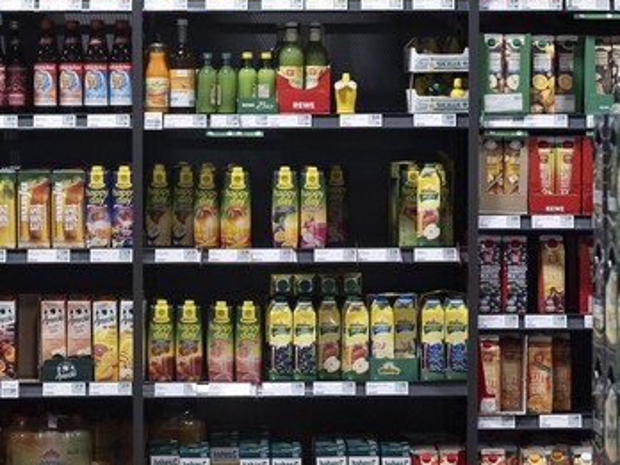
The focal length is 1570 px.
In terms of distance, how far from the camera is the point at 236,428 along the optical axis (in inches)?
255

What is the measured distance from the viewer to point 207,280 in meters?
6.51

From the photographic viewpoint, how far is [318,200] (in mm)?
5999

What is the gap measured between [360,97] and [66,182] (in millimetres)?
1334

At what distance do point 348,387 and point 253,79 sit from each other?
1.21 m

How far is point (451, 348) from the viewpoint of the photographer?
5.97m

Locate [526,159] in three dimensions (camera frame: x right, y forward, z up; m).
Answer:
(0.83, 6.02, 0.28)

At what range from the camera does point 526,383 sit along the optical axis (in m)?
6.05

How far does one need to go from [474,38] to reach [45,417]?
2187mm

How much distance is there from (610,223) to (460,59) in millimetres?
1700

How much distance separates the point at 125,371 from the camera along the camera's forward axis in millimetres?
5937

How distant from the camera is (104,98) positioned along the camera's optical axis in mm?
5904

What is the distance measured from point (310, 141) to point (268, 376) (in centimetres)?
107

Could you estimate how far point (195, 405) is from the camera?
21.2ft

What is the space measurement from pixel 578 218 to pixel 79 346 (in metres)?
1.95

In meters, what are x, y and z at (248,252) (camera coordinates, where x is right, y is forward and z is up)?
(-0.23, 5.89, -0.07)

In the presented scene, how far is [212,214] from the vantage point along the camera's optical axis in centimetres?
599

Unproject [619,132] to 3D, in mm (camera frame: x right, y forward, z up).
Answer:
(817, 4159, 264)
